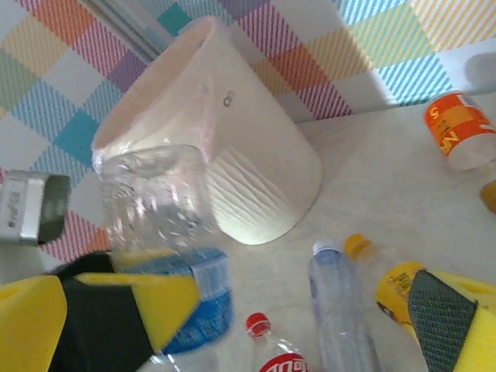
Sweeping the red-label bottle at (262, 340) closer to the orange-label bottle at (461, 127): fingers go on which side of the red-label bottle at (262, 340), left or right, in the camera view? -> left
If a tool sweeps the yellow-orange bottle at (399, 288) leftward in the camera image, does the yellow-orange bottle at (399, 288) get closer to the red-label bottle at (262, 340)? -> yes
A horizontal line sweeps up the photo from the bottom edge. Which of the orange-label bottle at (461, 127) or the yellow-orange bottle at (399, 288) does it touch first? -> the yellow-orange bottle
